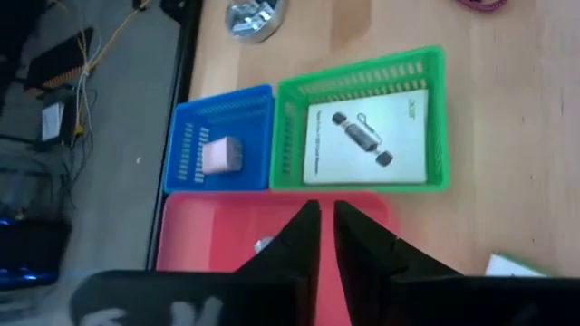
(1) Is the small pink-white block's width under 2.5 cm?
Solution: No
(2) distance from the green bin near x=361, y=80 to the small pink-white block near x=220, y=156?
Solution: The distance is about 18.5 cm.
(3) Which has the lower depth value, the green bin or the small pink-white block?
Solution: The green bin sits closer.
